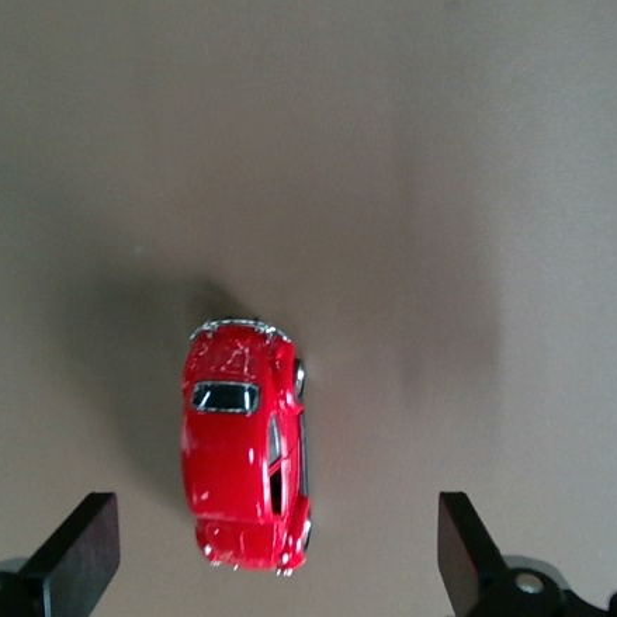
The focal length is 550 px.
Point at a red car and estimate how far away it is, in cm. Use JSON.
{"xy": [245, 375], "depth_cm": 19.5}
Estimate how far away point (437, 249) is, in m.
0.209
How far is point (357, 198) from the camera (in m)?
0.210
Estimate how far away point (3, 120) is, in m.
0.230
